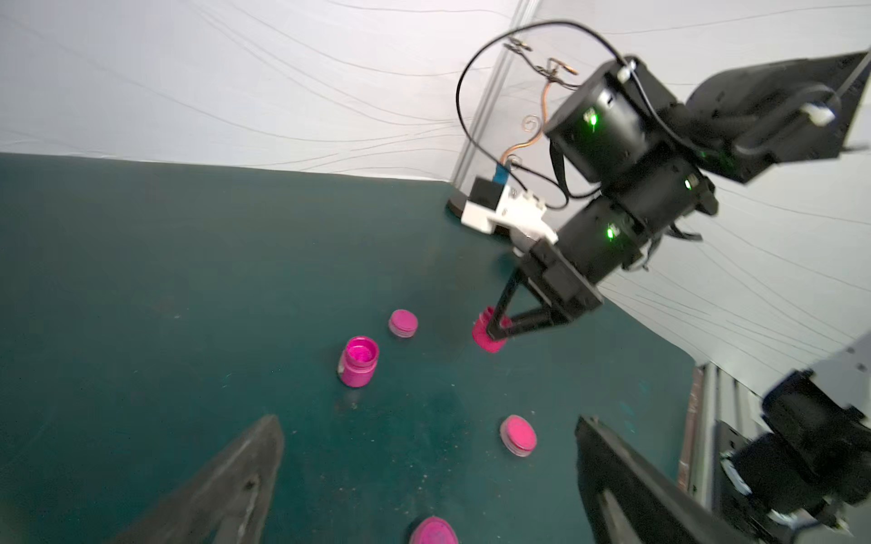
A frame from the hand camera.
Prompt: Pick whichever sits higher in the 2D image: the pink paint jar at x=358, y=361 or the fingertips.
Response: the pink paint jar at x=358, y=361

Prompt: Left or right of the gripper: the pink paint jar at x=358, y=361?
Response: left

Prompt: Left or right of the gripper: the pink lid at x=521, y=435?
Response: right

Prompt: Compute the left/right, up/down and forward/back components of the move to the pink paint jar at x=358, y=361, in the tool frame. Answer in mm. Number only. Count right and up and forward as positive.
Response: (-67, -115, 151)

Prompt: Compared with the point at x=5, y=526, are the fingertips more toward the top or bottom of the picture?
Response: top

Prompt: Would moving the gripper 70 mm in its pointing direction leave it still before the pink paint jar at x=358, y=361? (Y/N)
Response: Y

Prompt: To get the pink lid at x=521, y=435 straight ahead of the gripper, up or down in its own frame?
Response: down

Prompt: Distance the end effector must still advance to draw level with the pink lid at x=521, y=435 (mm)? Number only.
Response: 131

